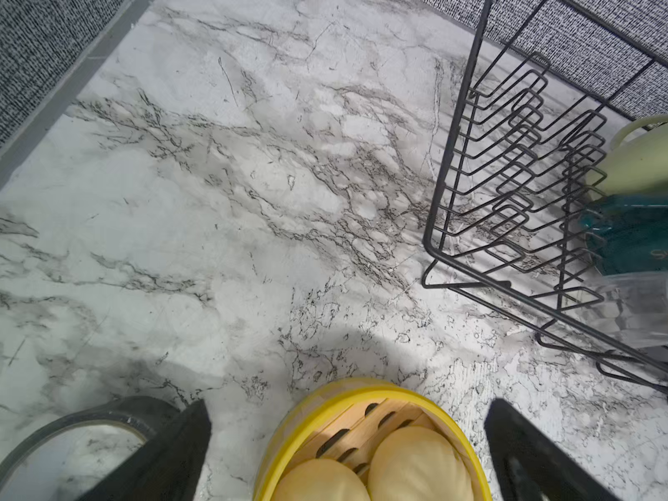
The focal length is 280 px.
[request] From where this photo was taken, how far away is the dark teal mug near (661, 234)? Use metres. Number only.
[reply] 0.258
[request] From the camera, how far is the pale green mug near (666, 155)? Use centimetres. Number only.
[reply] 27.9
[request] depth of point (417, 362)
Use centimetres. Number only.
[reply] 26.8
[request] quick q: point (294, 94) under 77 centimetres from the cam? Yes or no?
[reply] yes
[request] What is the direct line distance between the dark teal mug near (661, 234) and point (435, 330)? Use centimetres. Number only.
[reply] 23.3
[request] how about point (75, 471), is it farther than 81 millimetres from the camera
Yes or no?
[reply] yes
